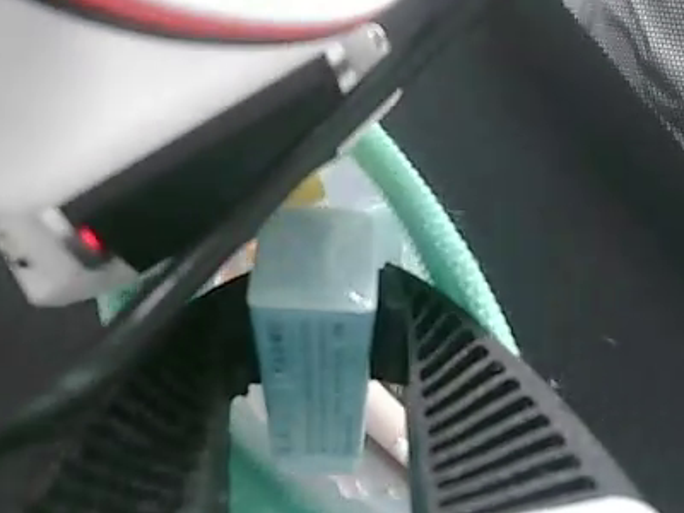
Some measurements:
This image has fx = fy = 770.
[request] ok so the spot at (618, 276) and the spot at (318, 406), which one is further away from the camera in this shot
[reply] spot at (618, 276)
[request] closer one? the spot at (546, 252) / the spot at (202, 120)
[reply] spot at (202, 120)
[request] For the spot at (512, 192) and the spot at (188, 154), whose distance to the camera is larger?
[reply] spot at (512, 192)
